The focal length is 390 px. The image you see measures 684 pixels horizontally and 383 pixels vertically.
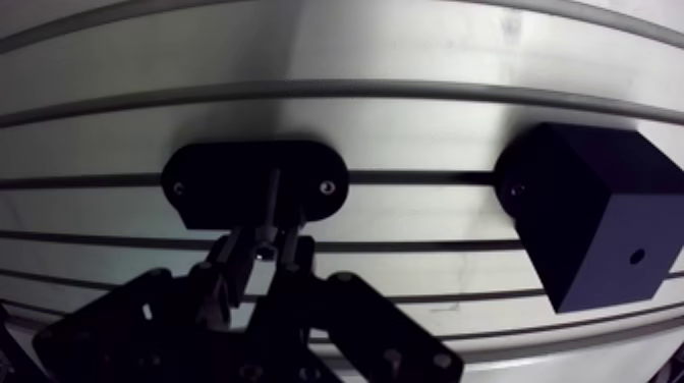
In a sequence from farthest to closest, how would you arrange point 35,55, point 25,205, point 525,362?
1. point 525,362
2. point 25,205
3. point 35,55

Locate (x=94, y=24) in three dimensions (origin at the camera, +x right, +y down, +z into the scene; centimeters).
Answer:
(-12.8, -9.3, 16.0)

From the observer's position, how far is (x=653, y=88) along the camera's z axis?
0.17 m

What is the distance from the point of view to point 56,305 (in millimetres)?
292

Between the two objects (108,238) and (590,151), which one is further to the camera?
(108,238)

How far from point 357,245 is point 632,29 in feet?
0.71

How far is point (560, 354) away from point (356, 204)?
0.840 feet

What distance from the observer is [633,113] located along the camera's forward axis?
0.598ft

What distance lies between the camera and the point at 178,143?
0.653 feet

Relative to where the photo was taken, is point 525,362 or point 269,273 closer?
point 269,273

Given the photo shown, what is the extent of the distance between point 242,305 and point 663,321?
43.0cm

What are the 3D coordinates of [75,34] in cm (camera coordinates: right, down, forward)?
(-14.0, -9.0, 16.0)

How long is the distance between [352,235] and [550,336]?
0.22 meters

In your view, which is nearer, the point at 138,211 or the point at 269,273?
the point at 138,211

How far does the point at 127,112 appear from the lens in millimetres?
188

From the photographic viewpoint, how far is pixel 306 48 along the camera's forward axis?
0.17m

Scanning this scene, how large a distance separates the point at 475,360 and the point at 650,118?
0.779ft

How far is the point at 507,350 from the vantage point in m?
0.31

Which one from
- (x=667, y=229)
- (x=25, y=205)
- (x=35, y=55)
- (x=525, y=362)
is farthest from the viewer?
(x=525, y=362)

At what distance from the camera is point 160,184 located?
0.711 feet

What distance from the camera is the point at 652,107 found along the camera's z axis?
0.599 ft

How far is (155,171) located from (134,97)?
0.05m

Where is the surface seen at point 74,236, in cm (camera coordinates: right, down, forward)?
(-20.0, 2.6, 24.7)
